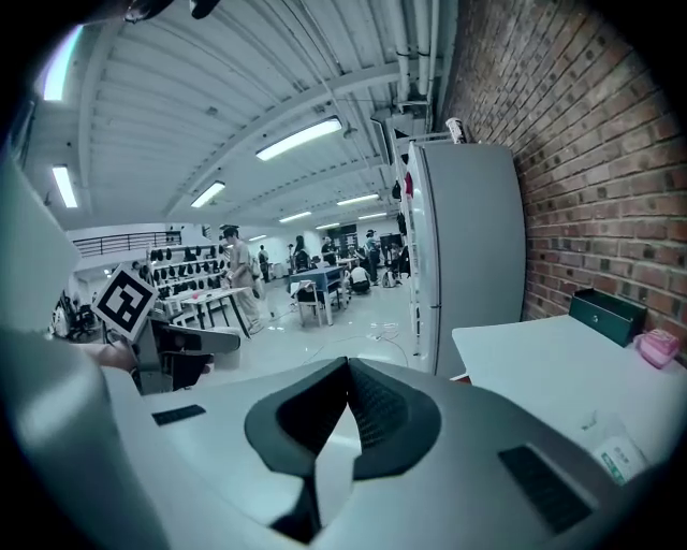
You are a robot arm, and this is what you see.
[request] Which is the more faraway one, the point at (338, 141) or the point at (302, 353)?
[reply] The point at (338, 141) is the more distant one.
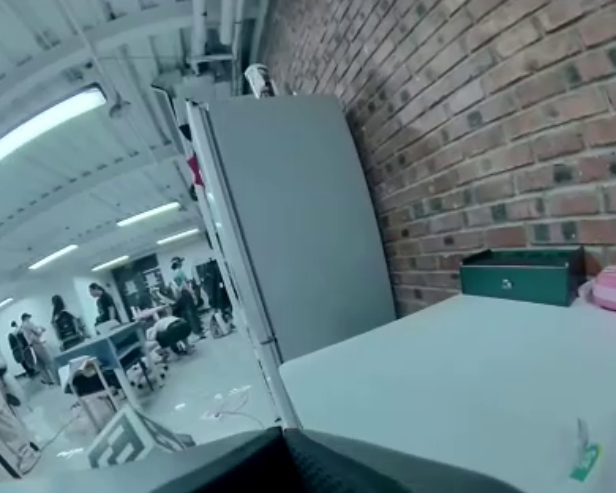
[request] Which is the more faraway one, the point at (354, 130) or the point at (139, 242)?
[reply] The point at (139, 242) is the more distant one.
